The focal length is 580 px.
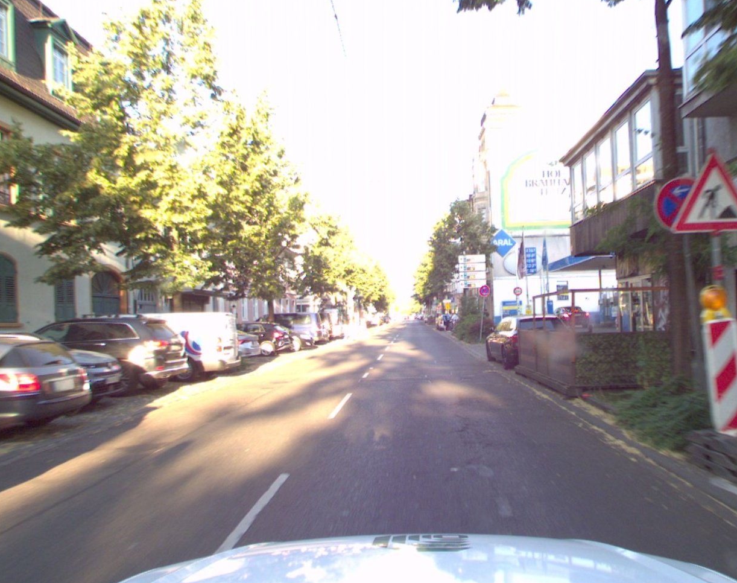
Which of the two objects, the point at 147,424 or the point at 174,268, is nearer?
the point at 147,424

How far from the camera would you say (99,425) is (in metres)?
9.60

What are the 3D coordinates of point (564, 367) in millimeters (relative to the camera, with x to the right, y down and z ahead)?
(3618, 1376, 10415)

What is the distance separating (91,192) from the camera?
18568 millimetres

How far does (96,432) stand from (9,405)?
1.23m

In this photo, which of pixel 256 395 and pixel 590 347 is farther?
pixel 256 395

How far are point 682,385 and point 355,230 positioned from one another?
175 ft

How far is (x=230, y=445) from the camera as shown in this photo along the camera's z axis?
733 centimetres

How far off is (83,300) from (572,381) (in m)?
19.4

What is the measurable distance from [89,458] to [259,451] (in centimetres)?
209

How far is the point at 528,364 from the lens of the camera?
1343cm

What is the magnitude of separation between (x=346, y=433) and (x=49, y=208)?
14.0 meters

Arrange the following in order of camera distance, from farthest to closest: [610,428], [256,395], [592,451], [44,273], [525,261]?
[525,261] > [44,273] > [256,395] > [610,428] > [592,451]

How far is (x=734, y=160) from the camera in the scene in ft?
42.6

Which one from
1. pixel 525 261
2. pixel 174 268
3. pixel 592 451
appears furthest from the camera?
pixel 525 261

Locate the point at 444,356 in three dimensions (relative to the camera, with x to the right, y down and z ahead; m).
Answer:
(2.95, 2.43, 21.83)

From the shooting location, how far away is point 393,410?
9489 millimetres

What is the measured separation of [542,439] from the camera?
274 inches

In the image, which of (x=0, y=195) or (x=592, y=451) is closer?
(x=592, y=451)

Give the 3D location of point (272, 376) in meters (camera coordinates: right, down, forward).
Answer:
(-2.69, 2.45, 17.01)

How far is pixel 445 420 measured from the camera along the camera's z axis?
8.42 m

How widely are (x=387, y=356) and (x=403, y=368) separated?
5253 millimetres

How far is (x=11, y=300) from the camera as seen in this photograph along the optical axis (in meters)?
19.0
